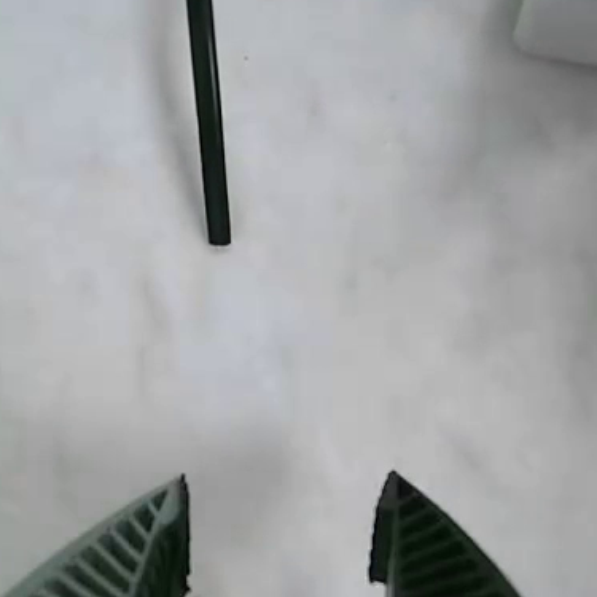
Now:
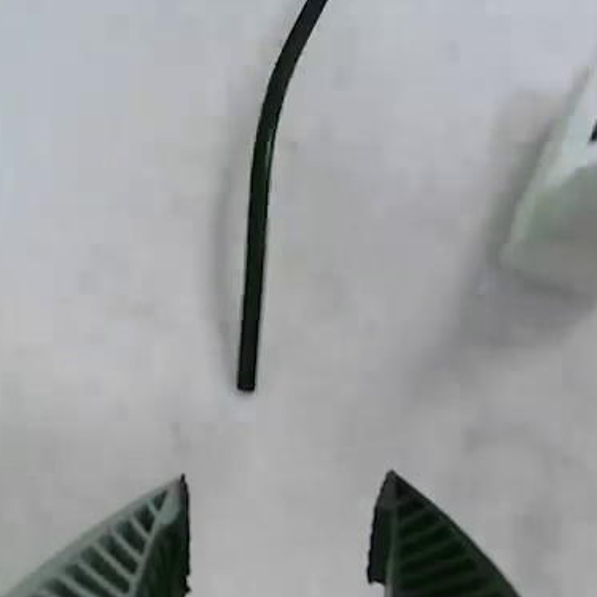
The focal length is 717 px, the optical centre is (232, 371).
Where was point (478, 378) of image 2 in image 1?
[499, 194]
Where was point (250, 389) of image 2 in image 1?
[225, 243]
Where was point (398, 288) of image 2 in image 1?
[393, 94]
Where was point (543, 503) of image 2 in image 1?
[588, 337]
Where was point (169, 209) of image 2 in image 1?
[102, 31]
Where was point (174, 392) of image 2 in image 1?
[134, 257]
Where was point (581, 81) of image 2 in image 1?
out of view
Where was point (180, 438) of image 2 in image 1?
[148, 311]
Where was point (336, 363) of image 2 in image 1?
[324, 198]
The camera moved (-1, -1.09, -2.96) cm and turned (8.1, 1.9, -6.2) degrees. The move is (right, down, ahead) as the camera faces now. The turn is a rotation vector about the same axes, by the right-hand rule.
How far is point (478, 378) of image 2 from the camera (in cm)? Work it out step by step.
Same point in image 1: (499, 194)
Lens distortion: small
With the camera's turn undone = (499, 194) rotated by (-8.1, -1.9, 6.2) degrees = (478, 327)
Disparity in y = 327 - 378 = -51 px
Pixels from centre = 327 - 371 = -44 px
Depth = (focal length * move down - pixels from centre * move ahead) / disparity = (717 * (-1.09) - (-44) * (-2.96)) / (-51) = (-781.53 - 130.24) / (-51) = -911.77 / (-51) = 17.9 cm
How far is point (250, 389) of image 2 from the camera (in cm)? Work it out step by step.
Same point in image 1: (225, 243)
Lens distortion: small
With the camera's turn undone = (225, 243) rotated by (-8.1, -1.9, 6.2) degrees = (210, 344)
Disparity in y = 344 - 389 = -45 px
Pixels from centre = 344 - 371 = -27 px
Depth = (focal length * move down - pixels from centre * move ahead) / disparity = (717 * (-1.09) - (-27) * (-2.96)) / (-45) = (-781.53 - 79.92) / (-45) = -861.45 / (-45) = 19.1 cm
